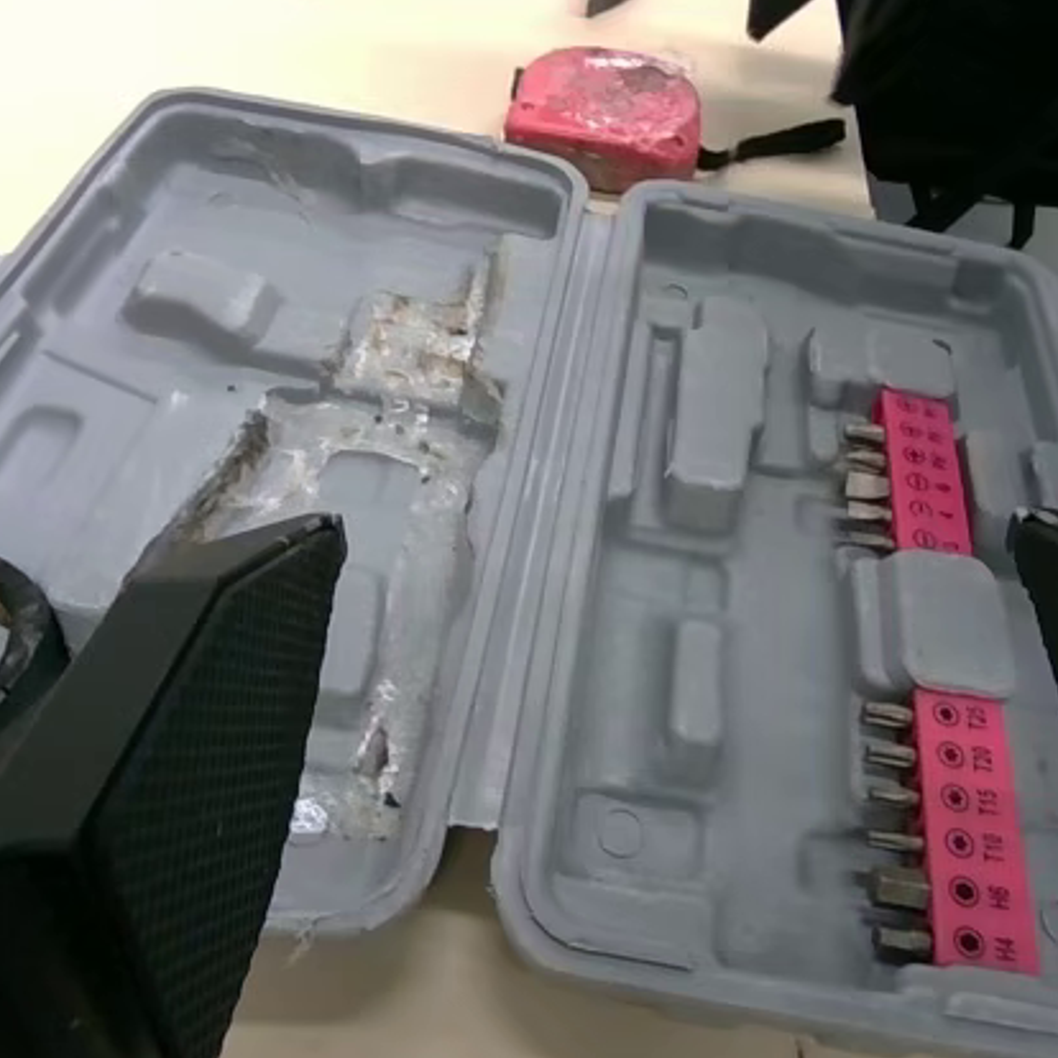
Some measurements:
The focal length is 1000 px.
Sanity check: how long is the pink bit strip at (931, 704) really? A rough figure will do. around 46mm
